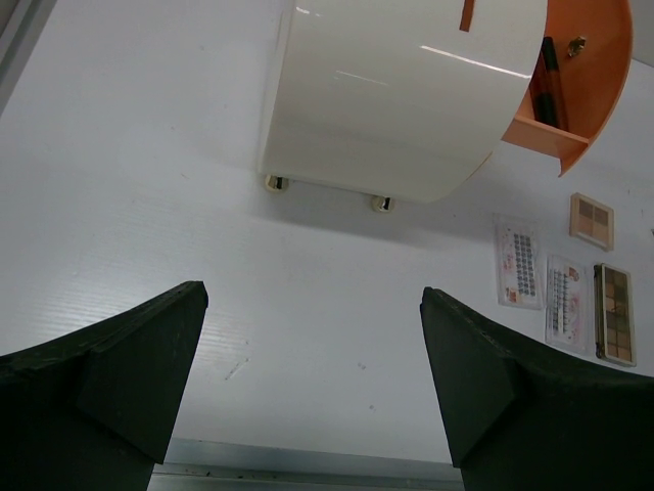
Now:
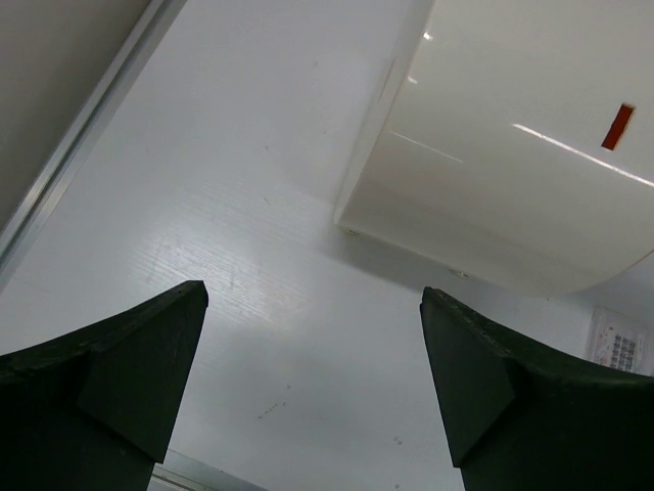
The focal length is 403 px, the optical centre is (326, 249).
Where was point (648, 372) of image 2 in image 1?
[545, 259]
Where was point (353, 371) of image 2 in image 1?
[306, 314]
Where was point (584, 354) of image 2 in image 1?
[494, 255]
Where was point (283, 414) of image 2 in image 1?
[250, 370]
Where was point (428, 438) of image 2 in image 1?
[388, 356]
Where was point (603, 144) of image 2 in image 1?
[461, 27]
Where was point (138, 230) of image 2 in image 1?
[55, 227]
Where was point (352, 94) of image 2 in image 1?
[243, 69]
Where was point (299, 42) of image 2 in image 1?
[182, 28]
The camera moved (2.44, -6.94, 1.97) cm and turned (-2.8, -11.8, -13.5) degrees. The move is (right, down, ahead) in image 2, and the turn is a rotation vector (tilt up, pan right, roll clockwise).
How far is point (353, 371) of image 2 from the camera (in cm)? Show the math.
Match in image 1: (306, 314)
Lens distortion: small
Corrected for the turn = (306, 314) rotated by (2.8, 11.8, 13.5) degrees = (376, 298)
Shift in y = 298 − 371 = -73 px
Pixels from centre = 298 − 249 = 49 px
Depth = (focal length × move down − pixels from centre × move ahead) ÷ shift = (403 × (-6.94) − 49 × 1.97) ÷ (-73) = (-2796.82 − 96.53) ÷ (-73) = -2893.35 ÷ (-73) = 39.6 cm
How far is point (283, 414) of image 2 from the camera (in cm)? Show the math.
Match in image 1: (250, 370)
Lens distortion: small
Corrected for the turn = (250, 370) rotated by (2.8, 11.8, 13.5) degrees = (311, 336)
Shift in y = 336 − 414 = -78 px
Pixels from centre = 336 − 249 = 87 px
Depth = (focal length × move down − pixels from centre × move ahead) ÷ shift = (403 × (-6.94) − 87 × 1.97) ÷ (-78) = (-2796.82 − 171.39) ÷ (-78) = -2968.21 ÷ (-78) = 38.1 cm
